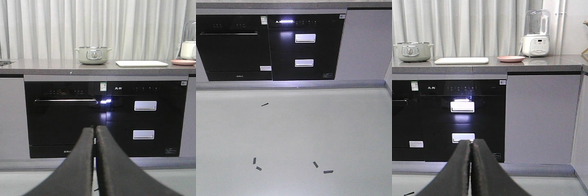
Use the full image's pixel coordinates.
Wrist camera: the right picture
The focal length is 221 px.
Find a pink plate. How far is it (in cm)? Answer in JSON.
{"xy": [511, 58], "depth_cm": 162.9}
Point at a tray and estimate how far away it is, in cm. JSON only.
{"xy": [461, 60], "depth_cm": 163.5}
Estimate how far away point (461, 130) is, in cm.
156.5
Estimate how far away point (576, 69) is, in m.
1.376
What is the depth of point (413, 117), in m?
1.550
